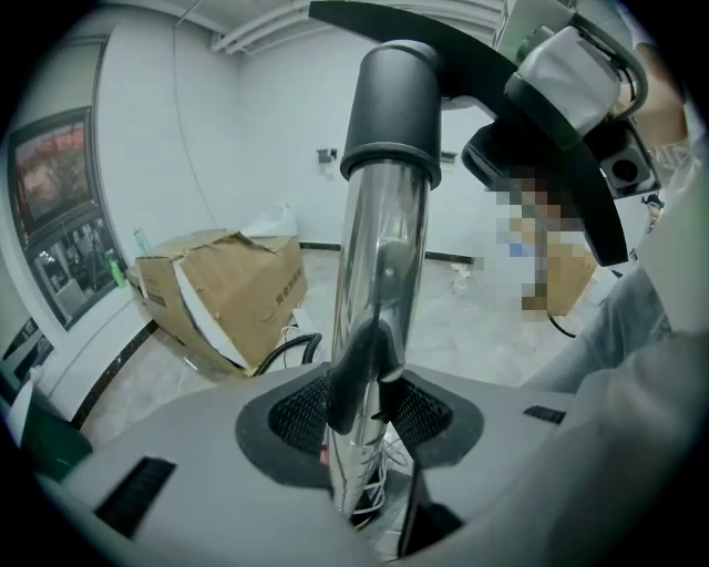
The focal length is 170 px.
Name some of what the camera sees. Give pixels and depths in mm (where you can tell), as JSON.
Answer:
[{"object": "nozzle", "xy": [521, 105]}, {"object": "torn cardboard box", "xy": [222, 294], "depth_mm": 512}, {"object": "chrome vacuum wand", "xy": [382, 256], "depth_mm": 83}, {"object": "black collar", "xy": [390, 105]}]

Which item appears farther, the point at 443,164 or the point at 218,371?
the point at 443,164

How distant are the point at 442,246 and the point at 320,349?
1617mm

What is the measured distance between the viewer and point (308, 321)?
1.00m

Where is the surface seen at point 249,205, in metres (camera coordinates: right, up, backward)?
(-1.284, 0.897, -1.694)

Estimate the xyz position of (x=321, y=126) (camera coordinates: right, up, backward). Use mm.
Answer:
(-340, 1467, -1238)

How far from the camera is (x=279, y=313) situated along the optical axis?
2.956 ft

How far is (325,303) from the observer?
3.927 feet

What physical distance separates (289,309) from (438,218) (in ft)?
5.26

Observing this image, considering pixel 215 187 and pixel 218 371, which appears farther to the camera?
pixel 215 187

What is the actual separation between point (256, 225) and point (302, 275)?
79.4 cm

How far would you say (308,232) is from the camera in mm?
1893

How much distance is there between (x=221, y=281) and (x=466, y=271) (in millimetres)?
1914

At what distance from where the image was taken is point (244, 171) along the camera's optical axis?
149.9 centimetres

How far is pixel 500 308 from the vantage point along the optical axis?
3.546 ft

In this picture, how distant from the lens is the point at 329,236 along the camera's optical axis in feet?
6.26

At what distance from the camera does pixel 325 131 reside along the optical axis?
1262 mm
